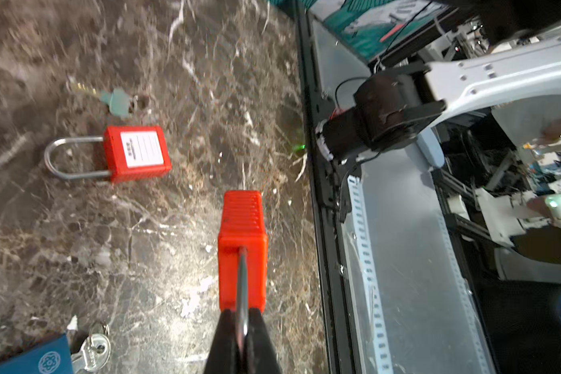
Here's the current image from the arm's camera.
Is the white label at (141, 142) too wide for gripper fingers that max out at 5.8 centimeters? Answer yes or no.
Answer:
No
To head to the white label, should the silver key move down or up in the image?
Answer:
Up
